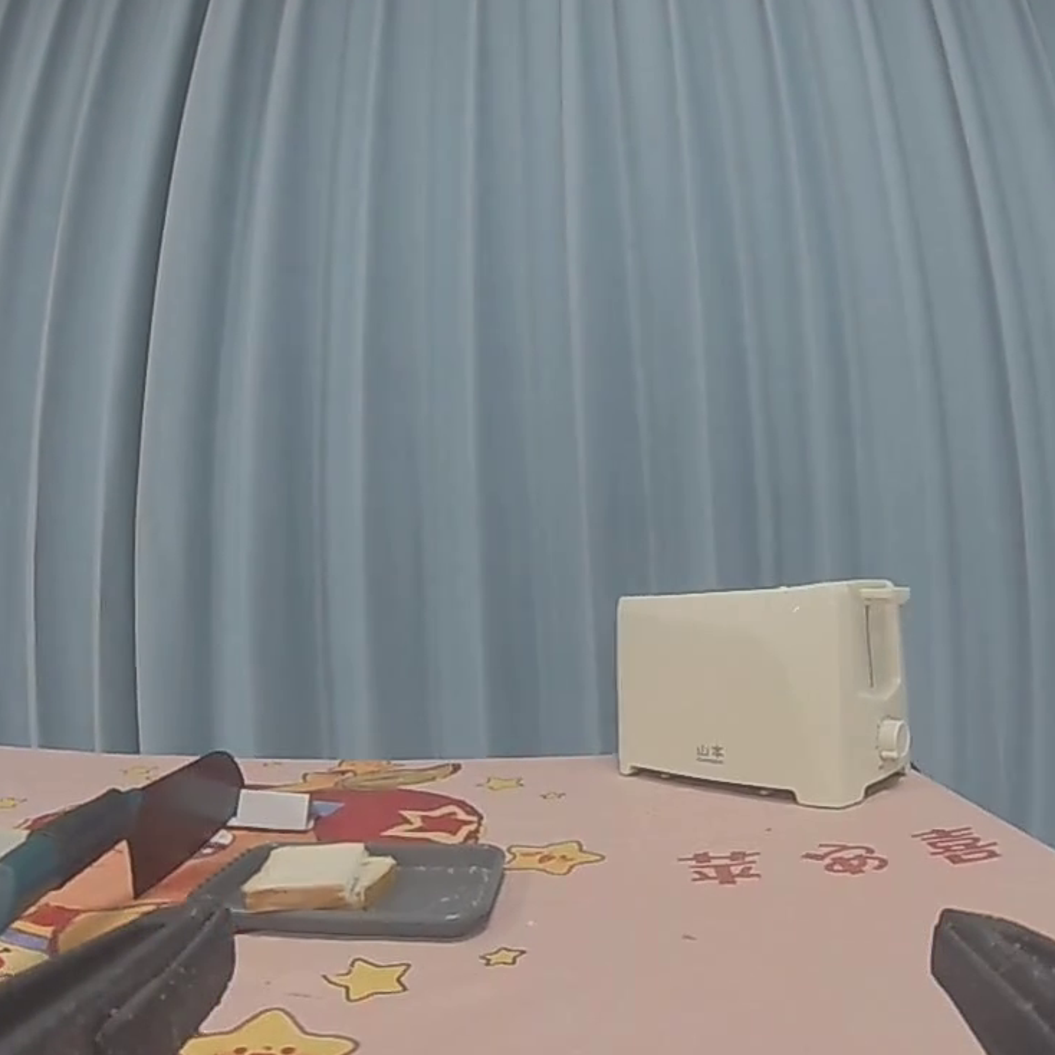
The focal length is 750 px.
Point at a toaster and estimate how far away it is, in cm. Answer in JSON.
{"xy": [738, 686], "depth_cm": 56.0}
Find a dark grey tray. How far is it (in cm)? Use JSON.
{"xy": [421, 916], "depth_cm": 33.2}
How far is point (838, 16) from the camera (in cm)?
128.3
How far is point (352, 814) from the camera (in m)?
0.541
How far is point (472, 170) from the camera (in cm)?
128.3
